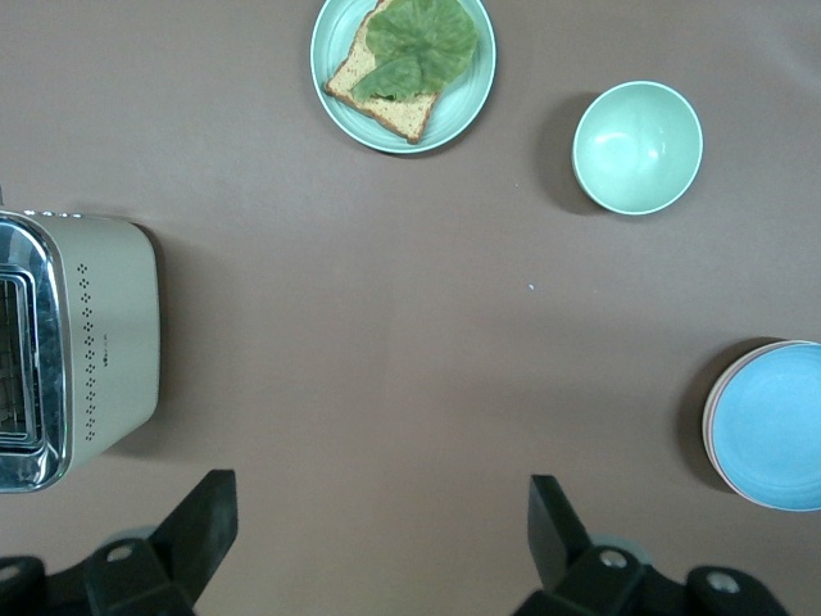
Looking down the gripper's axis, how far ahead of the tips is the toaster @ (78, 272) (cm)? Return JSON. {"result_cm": 28.4}
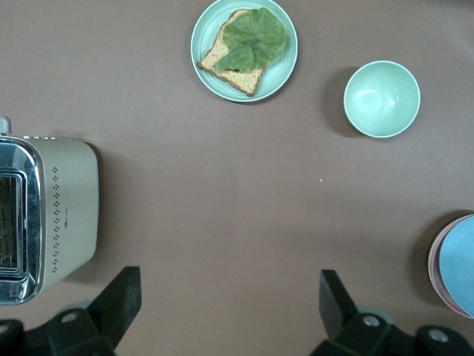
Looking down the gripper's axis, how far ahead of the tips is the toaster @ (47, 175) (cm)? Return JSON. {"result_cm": 28.8}
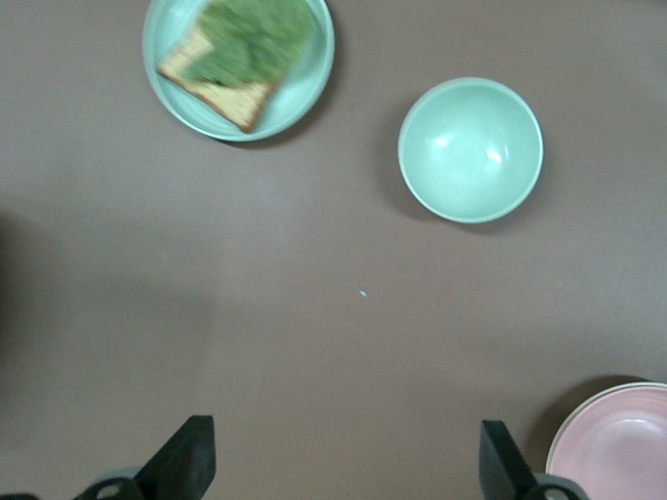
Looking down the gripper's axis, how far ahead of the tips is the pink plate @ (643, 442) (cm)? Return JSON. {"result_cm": 29.2}
